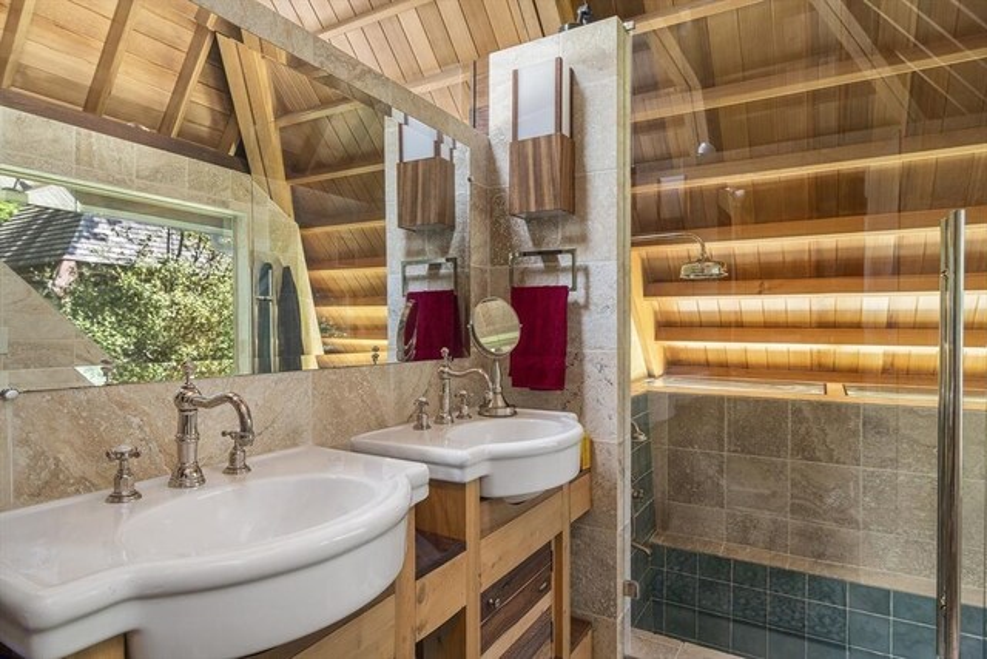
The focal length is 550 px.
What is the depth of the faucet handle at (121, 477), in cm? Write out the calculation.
Edge pixels: (123, 444), (124, 503)
True span ≈ 10.0 cm
Span in the image = √((124 - 123)² + (503 - 444)²) = 59 px
Depth = focal length × true span / span in the image = 550 × 10.0 / 59 = 93.2 cm
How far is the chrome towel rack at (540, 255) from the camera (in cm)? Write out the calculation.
Edge pixels: (509, 270), (577, 270)
True span ≈ 25.4 cm
Span in the image = 577 - 509 = 68 px
Depth = focal length × true span / span in the image = 550 × 25.4 / 68 = 205.4 cm
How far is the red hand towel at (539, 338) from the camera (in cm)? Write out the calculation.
Edge pixels: (540, 285), (538, 390)
True span ≈ 38.7 cm
Span in the image = √((540 - 538)² + (390 - 285)²) = 105 px
Depth = focal length × true span / span in the image = 550 × 38.7 / 105 = 202.7 cm
